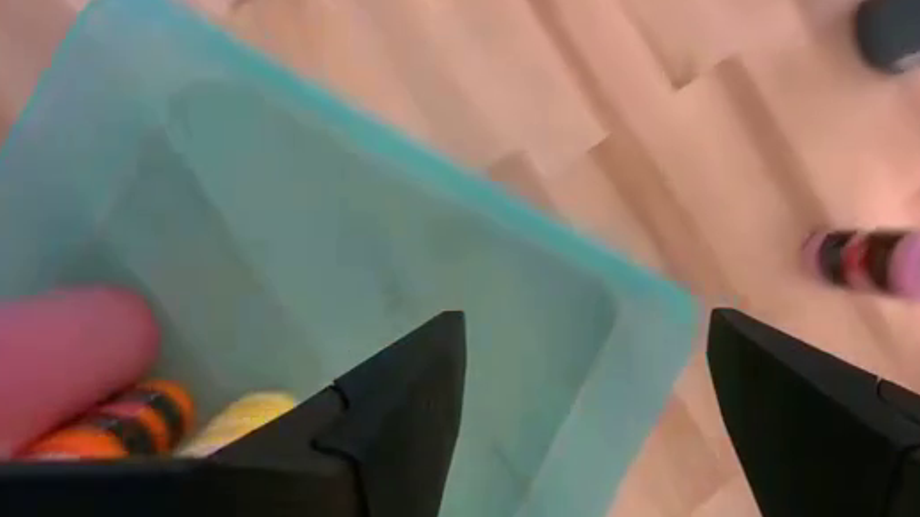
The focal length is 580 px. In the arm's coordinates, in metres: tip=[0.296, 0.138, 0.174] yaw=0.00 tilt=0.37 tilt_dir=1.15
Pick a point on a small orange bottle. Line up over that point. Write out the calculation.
Small orange bottle: pixel (141, 423)
Where the gripper would land: (508, 271)
Offset right in the picture ≈ -0.144 m
Offset up in the picture ≈ -0.053 m
Picture right, in the arm's axes = (cos(yaw), sin(yaw)) = (cos(0.00), sin(0.00)) = (1.000, 0.000)
Picture up, in the arm's axes = (-sin(yaw), cos(yaw)) = (0.000, 1.000)
Move = offset right · picture right + offset up · picture up = -0.144 · (1.000, 0.000) + (-0.053) · (0.000, 1.000) = (-0.144, -0.053) m
Target = tip + move = (0.296, 0.138) + (-0.144, -0.053) = (0.152, 0.085) m
Length of the move = √((-0.144)² + (-0.053)²) = 0.153 m
Lined up to begin with (within 0.02 m)? 0.153 ≥ 0.02, so no
